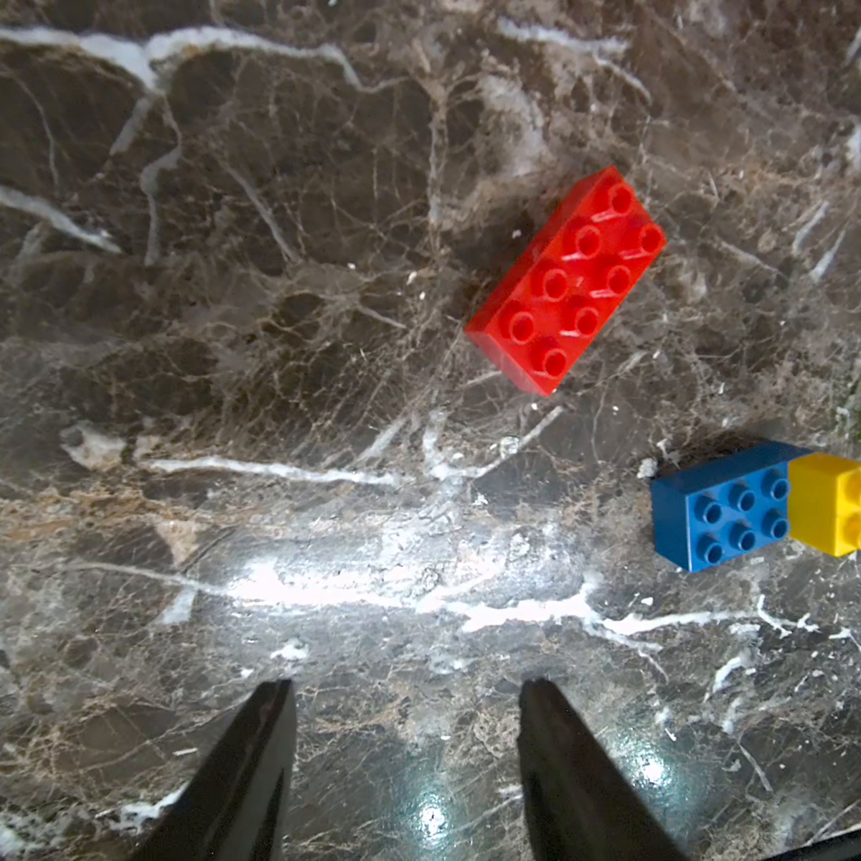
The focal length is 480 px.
- axial distance tip to the tiny yellow brick at (834, 494): 8.6 centimetres
- end effector tip to the blue brick at (719, 504) distance: 15.0 centimetres
- sideways offset of the tiny yellow brick at (834, 494) from fingertips: Right: 15.8 centimetres
